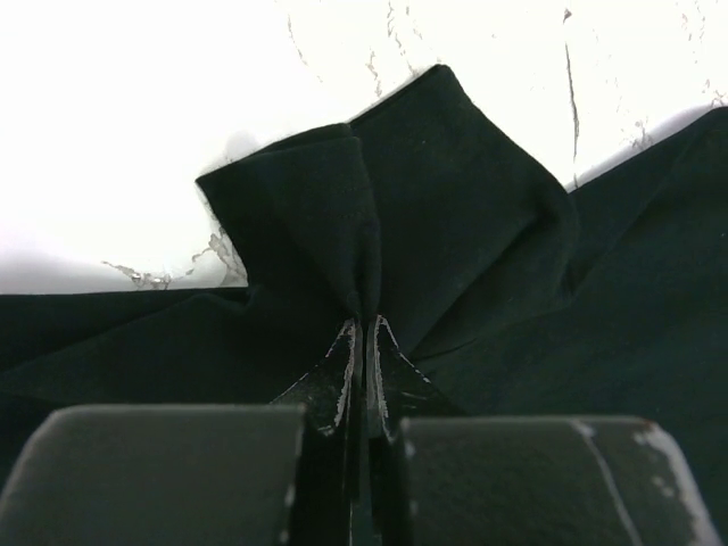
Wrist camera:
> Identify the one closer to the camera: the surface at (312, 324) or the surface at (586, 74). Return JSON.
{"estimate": "surface at (312, 324)"}
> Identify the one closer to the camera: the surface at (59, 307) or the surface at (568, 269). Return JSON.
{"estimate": "surface at (59, 307)"}
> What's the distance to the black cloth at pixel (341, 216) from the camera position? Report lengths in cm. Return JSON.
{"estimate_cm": 16.0}
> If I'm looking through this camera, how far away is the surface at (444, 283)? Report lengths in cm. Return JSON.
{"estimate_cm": 17.8}
